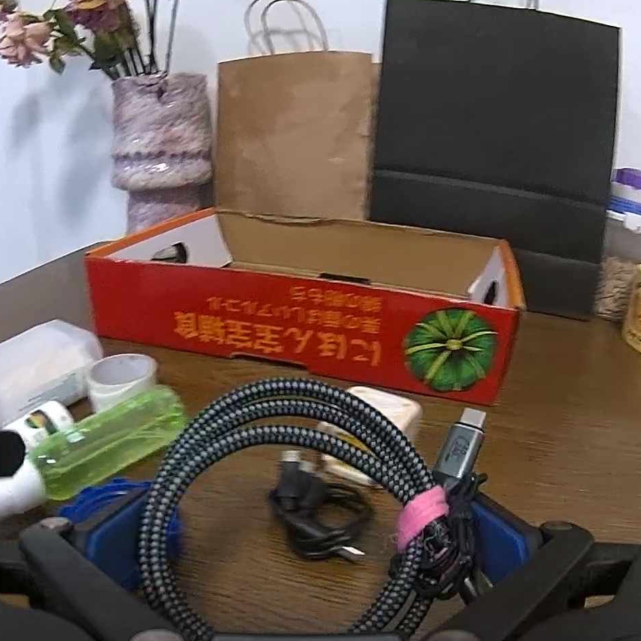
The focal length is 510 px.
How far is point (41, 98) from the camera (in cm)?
68.1
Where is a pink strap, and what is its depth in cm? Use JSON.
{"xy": [429, 506], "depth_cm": 12.7}
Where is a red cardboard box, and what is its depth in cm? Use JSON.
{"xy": [372, 304], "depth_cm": 31.6}
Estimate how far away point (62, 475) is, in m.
0.219
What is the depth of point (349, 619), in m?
0.181
